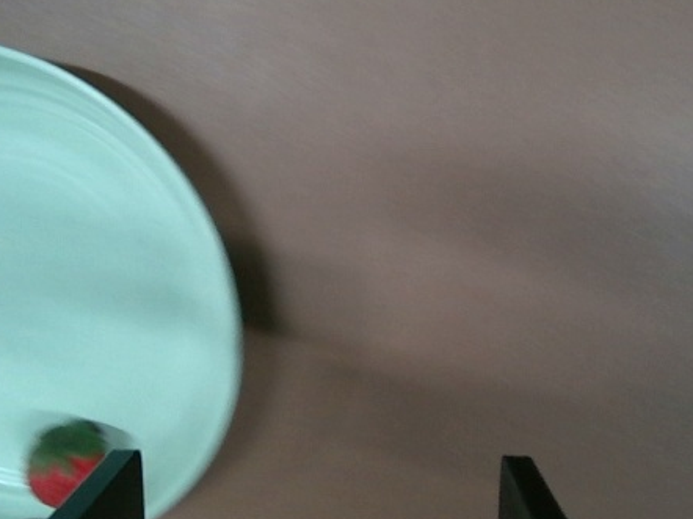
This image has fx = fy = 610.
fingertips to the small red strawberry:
131mm
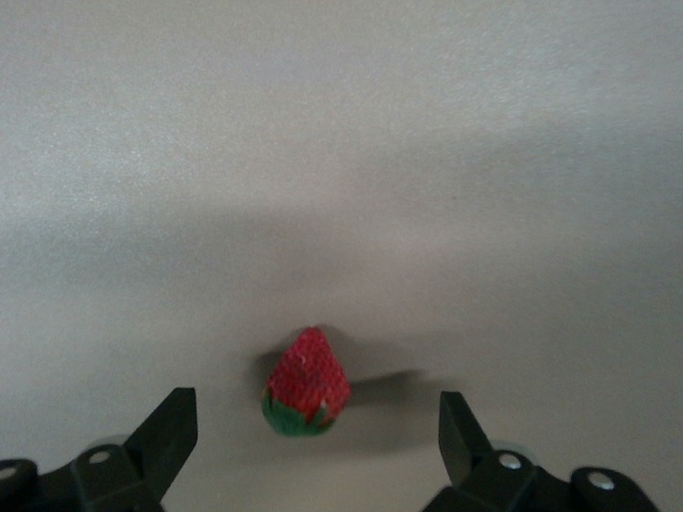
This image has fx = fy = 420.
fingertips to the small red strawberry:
22mm
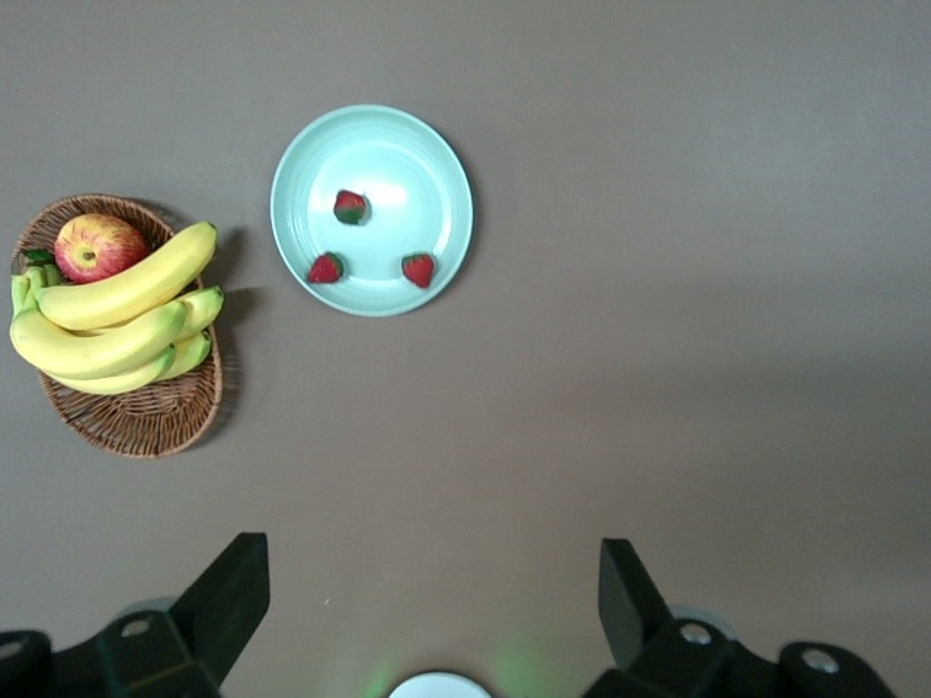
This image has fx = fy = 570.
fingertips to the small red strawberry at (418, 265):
416mm
